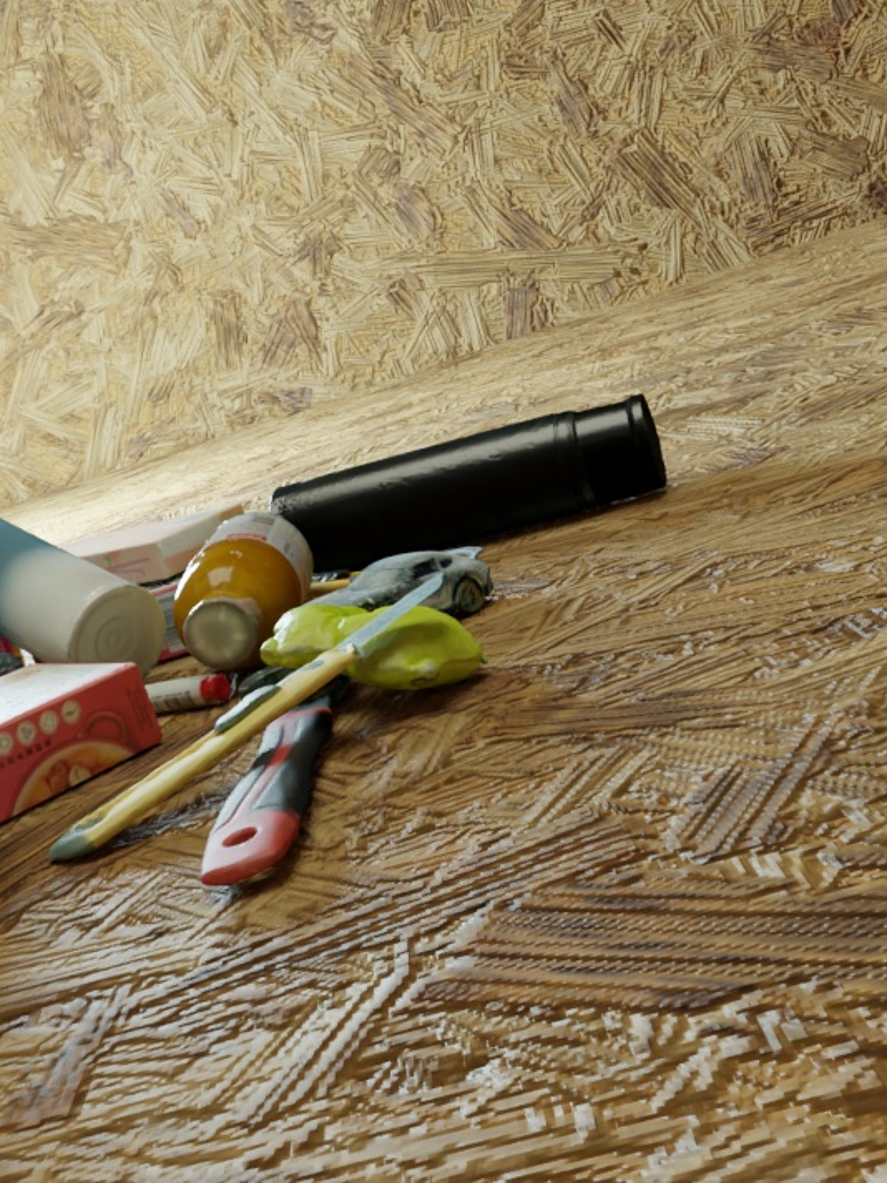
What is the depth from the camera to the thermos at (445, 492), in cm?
97.3
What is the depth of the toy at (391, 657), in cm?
67.7
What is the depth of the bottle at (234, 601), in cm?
85.1
